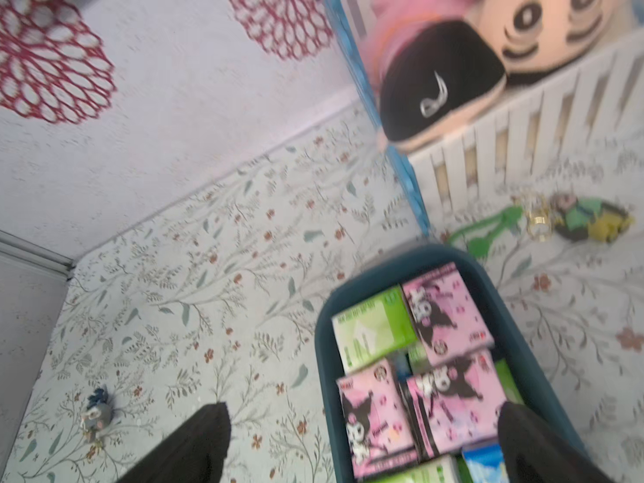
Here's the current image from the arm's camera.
[request] Please say if the storage box seen at (324, 362) is on the left or right of the tool.
[reply] Left.
[request] How far past the fingertips, in the pointing direction, is the storage box seen at (324, 362)? Roughly is fine.
[reply] 132mm.
